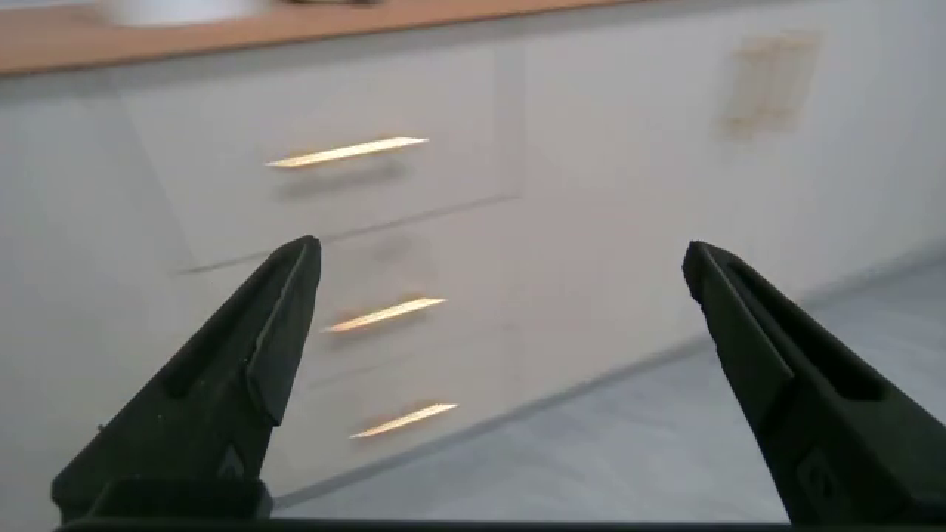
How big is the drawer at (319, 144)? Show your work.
Actual size ≈ 37.5 cm
Endpoints: (154, 167), (495, 120)
Size in pixels = √((495 − 154)² + (167 − 120)²) = 344 px
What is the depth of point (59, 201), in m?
0.462
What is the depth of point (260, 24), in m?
0.460
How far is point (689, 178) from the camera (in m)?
0.804
